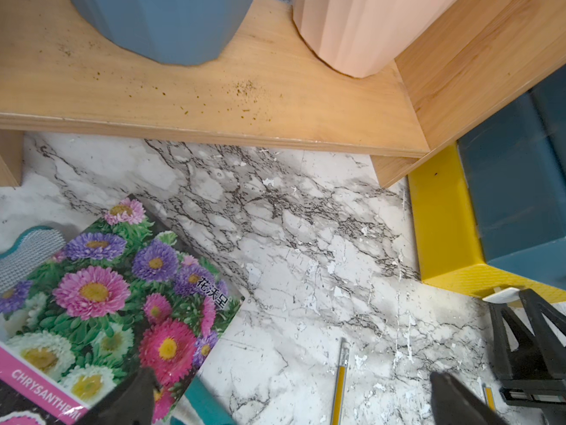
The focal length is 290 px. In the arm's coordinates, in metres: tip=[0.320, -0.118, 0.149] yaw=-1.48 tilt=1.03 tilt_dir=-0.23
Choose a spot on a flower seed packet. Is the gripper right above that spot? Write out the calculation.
Flower seed packet: at (127, 304)
Where the gripper would land: (203, 385)
Gap right in the image ≈ -0.055 m
Gap up in the image ≈ 0.042 m
Image right, in the arm's axes = (cos(yaw), sin(yaw)) = (cos(-1.48), sin(-1.48)) = (0.091, -0.996)
Image up, in the arm's axes = (-sin(yaw), cos(yaw)) = (0.996, 0.091)
Move = gap right · image right + gap up · image up = -0.055 · (0.091, -0.996) + 0.042 · (0.996, 0.091) = (0.037, 0.059) m
New position = tip + move = (0.320, -0.118) + (0.037, 0.059) = (0.357, -0.059) m
Distance to move = √(0.037² + 0.059²) = 0.070 m
Lined up (within 0.02 m)? 0.070 ≥ 0.02, so no
